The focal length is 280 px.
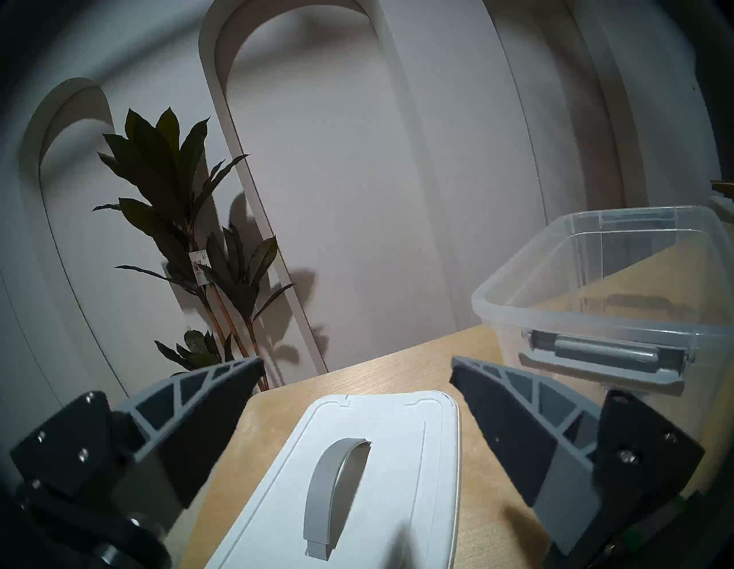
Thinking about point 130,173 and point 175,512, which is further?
point 130,173

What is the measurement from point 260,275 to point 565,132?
5.832 feet

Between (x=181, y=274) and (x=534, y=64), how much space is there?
2.022 metres

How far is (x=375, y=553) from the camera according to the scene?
19.0cm

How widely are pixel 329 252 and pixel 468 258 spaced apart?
2.235 feet

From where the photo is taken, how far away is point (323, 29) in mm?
1162

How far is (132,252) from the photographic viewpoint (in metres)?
1.335

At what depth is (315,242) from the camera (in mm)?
1409

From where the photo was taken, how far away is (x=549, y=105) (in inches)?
52.33

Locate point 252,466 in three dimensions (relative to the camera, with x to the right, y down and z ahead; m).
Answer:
(-0.141, 0.235, 0.328)

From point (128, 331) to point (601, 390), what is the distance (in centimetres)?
200.7

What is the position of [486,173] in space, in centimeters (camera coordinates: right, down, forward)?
(55.7, -49.0, 120.4)

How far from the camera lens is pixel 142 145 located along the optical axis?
75.1 cm

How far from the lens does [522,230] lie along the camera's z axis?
50.49 inches

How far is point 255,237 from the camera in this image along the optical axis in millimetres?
1186

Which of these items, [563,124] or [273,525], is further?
[563,124]

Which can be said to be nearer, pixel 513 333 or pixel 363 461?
pixel 513 333
